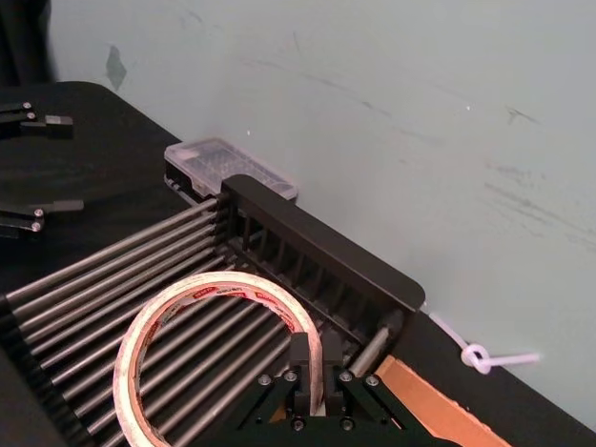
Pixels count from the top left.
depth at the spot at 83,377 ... 0.276 meters
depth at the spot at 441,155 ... 0.330 meters
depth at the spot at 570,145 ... 0.263 meters
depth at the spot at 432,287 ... 0.384 meters
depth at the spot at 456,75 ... 0.299 meters
